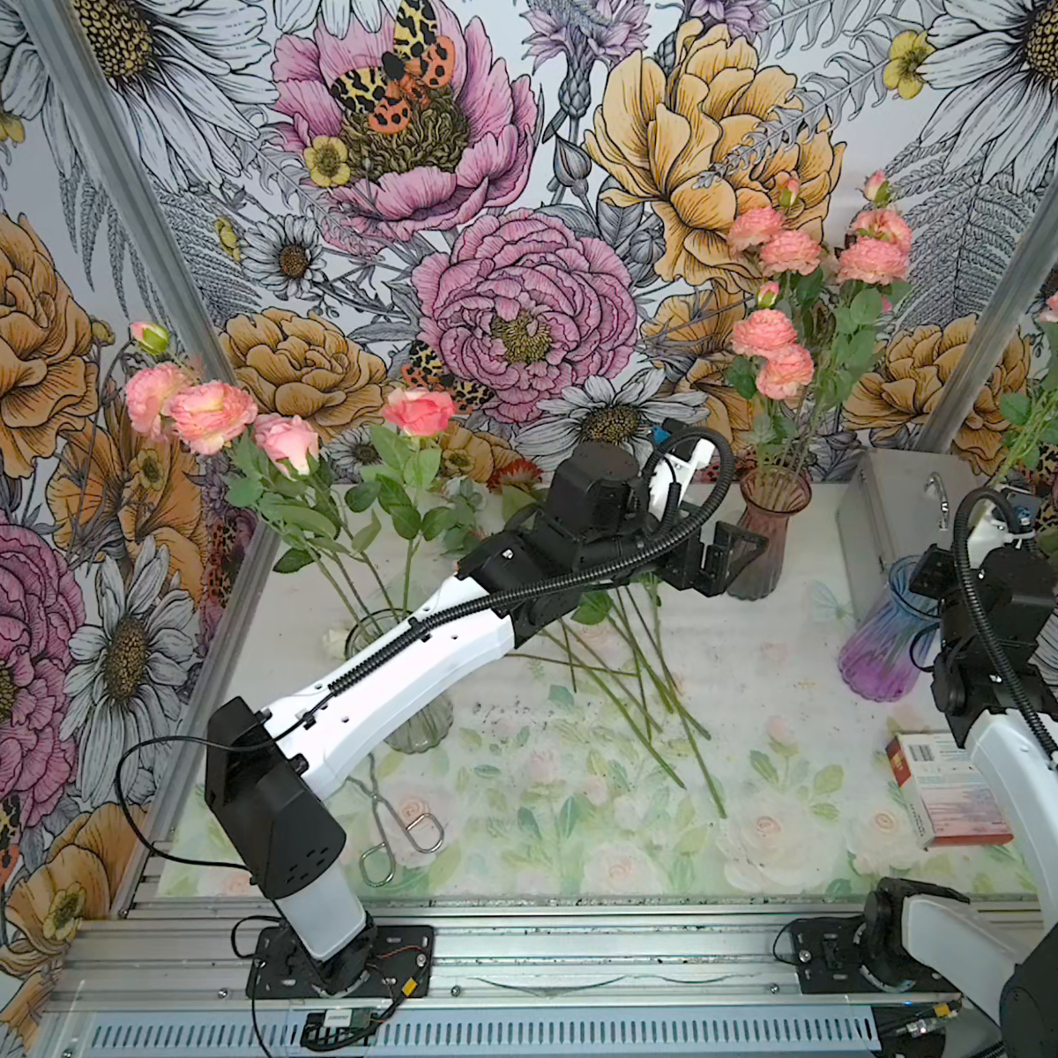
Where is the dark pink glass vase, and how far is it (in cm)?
(771, 493), 98.3 cm
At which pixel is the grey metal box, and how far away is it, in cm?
(892, 506), 100.1 cm
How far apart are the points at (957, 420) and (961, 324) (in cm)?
16.6
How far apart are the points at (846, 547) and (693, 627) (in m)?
0.32
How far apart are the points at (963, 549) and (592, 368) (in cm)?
68.2
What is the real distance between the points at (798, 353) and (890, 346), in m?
0.34
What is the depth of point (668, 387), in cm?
111.4
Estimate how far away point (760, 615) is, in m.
1.07
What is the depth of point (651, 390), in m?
1.12
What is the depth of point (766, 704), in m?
0.96
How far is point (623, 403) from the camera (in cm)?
113.6
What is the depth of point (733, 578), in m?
0.63
